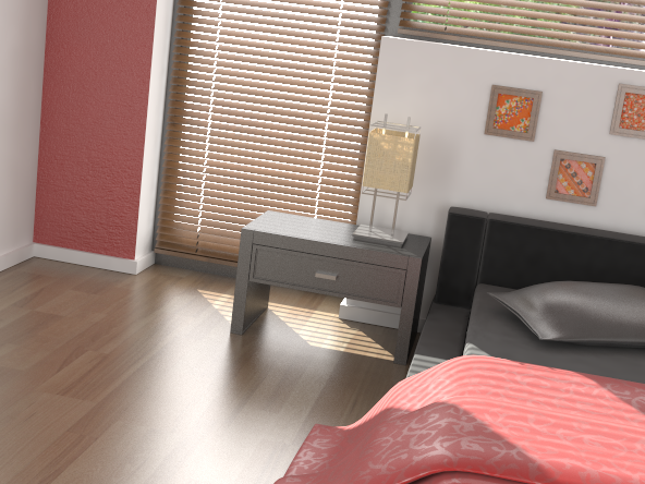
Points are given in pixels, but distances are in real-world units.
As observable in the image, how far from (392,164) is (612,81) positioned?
929 millimetres

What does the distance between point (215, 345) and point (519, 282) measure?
121 cm

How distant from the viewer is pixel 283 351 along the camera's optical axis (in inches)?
145

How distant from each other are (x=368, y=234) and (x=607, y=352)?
1057mm

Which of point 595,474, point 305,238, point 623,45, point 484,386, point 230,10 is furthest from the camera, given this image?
point 230,10

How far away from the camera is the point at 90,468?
8.59 feet

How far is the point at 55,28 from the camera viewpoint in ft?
14.0

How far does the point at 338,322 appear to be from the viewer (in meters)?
4.10

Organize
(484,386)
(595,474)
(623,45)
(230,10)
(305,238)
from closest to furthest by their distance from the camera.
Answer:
(595,474), (484,386), (305,238), (623,45), (230,10)

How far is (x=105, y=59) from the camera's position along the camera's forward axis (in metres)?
4.24

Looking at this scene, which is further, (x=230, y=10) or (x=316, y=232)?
(x=230, y=10)

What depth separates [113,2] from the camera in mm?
4182

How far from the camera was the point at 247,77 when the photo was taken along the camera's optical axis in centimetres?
430

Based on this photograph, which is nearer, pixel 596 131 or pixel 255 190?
pixel 596 131

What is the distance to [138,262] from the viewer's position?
4.41 meters

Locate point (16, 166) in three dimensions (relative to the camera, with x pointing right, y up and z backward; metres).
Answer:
(-1.33, 0.33, -4.22)

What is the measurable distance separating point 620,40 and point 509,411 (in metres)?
2.16

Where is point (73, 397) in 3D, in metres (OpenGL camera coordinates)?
(-0.78, -0.48, -3.04)

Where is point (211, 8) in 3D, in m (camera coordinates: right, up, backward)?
(-0.49, 1.04, -4.27)

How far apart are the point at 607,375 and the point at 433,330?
769 millimetres

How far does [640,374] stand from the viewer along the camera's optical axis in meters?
2.96

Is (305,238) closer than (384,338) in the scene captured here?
Yes

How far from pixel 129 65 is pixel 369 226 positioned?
1.31 m
